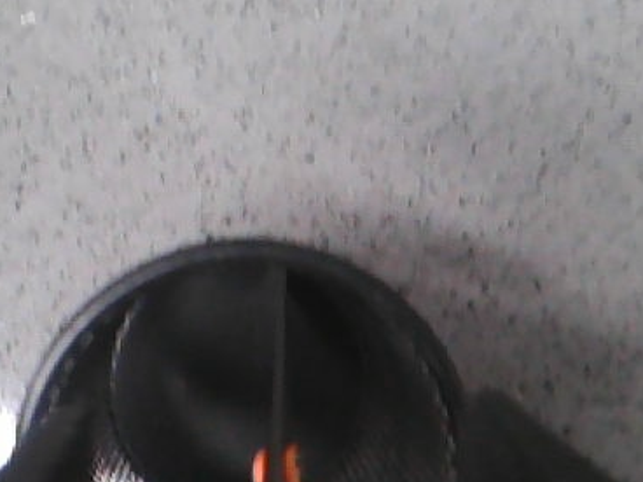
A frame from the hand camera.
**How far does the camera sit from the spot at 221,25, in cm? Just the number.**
27.8

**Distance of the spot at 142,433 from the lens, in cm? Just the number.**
25.0

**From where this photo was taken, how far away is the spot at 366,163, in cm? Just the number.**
27.6

